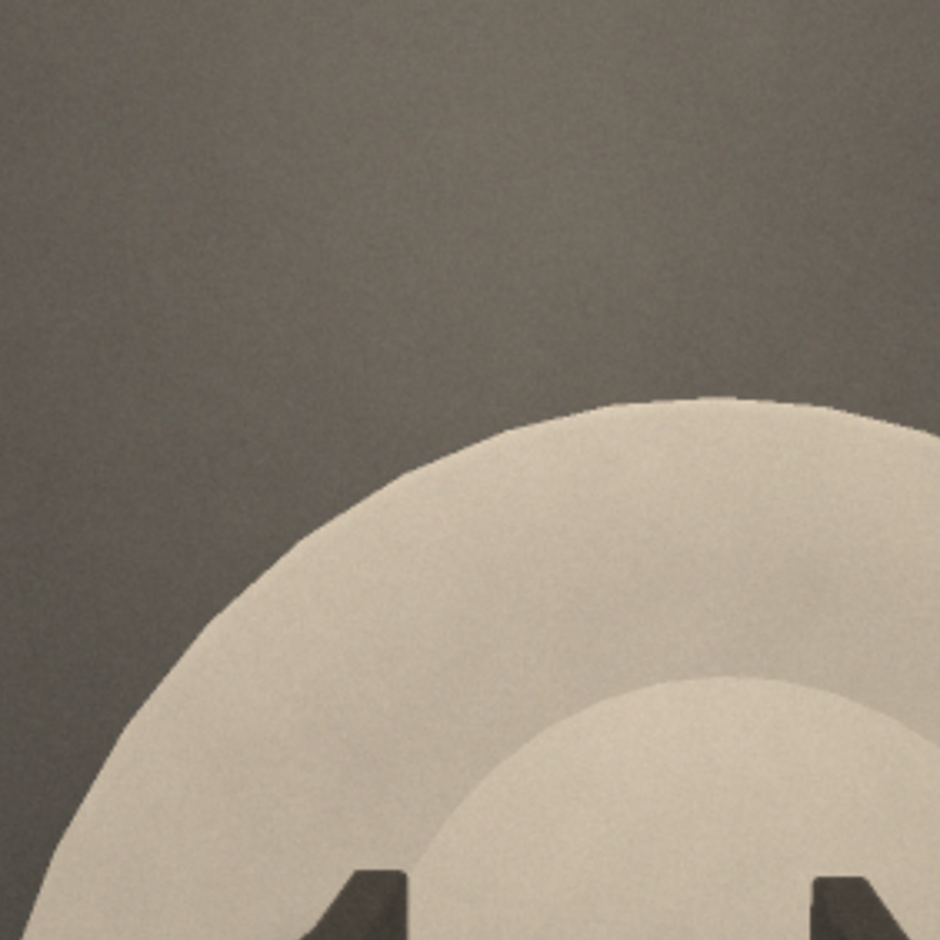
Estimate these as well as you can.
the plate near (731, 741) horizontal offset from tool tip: 2.4 centimeters right.
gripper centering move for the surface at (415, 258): 4.4 centimeters left, then 11.8 centimeters up.
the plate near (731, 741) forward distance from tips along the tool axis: 4.7 centimeters.
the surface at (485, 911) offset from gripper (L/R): 2.2 centimeters left.
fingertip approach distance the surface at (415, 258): 8.1 centimeters.
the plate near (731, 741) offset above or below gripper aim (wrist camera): 1.6 centimeters up.
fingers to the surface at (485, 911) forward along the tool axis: 3.0 centimeters.
